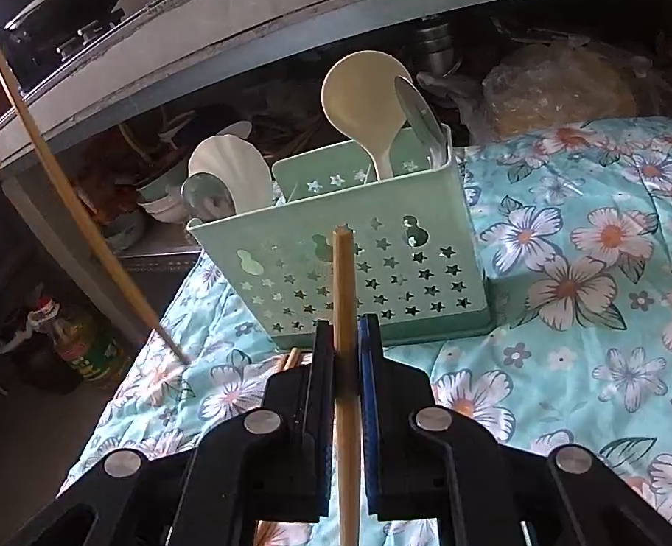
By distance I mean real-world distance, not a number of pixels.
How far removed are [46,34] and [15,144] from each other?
249 millimetres

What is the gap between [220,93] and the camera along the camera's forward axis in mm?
1155

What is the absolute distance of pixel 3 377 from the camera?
4.215ft

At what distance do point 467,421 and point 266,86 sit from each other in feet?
3.087

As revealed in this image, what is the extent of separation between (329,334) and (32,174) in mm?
1112

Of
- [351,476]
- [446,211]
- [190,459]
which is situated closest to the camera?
[190,459]

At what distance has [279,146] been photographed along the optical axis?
755mm

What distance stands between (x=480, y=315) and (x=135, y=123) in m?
1.162

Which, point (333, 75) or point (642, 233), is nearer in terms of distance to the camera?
point (333, 75)

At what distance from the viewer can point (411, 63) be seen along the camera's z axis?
31.86 inches

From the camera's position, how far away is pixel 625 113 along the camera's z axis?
0.444 meters

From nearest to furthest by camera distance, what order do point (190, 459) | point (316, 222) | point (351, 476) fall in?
point (190, 459) → point (351, 476) → point (316, 222)

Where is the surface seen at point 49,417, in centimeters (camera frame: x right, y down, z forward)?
(-94.7, 50.6, 123.8)

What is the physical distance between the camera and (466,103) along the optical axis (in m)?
0.603

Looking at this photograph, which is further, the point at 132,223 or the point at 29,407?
the point at 29,407

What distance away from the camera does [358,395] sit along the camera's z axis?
0.378ft

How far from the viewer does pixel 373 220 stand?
269 millimetres

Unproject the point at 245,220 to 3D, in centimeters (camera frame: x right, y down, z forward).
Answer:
(-5.8, -3.3, 28.7)

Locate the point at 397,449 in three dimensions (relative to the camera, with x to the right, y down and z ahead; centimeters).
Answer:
(1.1, 3.2, 7.7)

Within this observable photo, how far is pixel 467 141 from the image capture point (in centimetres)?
65.3

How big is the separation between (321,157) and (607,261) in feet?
0.746

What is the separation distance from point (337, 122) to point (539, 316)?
0.188 metres

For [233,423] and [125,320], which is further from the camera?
[125,320]
